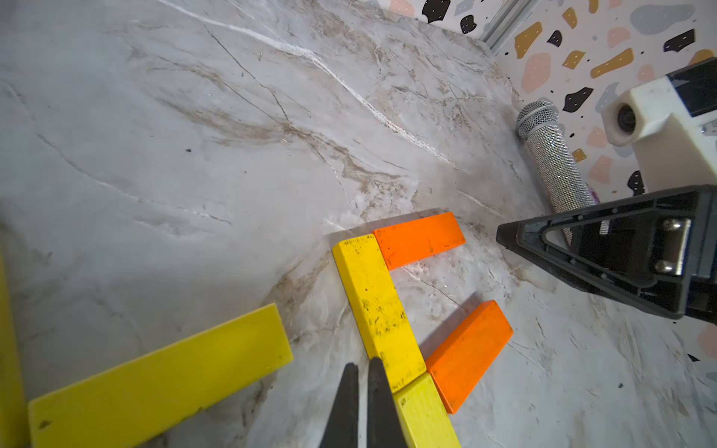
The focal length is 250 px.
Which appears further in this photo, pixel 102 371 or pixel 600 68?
pixel 600 68

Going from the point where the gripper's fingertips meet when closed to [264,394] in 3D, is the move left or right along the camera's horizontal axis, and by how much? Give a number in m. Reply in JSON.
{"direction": "left", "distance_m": 0.046}

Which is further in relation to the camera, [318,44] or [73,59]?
[318,44]

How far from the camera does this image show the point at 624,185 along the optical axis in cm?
40.5

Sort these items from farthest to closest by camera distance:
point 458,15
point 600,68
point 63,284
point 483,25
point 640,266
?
1. point 483,25
2. point 458,15
3. point 600,68
4. point 640,266
5. point 63,284

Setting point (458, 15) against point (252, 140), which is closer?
point (252, 140)

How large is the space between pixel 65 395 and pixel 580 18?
0.695 metres

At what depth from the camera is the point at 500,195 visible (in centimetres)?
30.0

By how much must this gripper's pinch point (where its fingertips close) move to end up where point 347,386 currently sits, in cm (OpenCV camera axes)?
(-0.2, -0.4, -1.5)

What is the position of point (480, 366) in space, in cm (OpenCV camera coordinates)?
(8.8, 8.7, 17.5)

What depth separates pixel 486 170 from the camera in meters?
0.308

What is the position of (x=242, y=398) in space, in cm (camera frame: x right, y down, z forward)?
(-5.5, 7.7, 12.5)

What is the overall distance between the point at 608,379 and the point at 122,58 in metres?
0.487

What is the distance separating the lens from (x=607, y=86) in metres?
0.401

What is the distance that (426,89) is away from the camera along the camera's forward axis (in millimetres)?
321

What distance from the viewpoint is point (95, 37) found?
0.162m

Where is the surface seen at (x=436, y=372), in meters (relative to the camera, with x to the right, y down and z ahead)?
(0.052, 0.082, 0.158)

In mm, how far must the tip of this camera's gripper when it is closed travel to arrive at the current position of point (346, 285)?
71

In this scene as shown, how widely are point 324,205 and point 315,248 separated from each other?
3.3cm

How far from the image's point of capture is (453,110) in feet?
1.081

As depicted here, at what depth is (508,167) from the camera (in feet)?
1.101

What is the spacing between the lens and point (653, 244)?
0.137 meters

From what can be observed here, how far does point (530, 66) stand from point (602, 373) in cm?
49.4

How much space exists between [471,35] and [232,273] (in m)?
0.622

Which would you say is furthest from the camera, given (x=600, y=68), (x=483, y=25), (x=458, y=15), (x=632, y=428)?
(x=483, y=25)

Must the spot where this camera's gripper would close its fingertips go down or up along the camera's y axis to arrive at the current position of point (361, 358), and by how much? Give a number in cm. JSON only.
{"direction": "down", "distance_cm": 2.3}

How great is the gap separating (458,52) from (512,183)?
9.41 inches
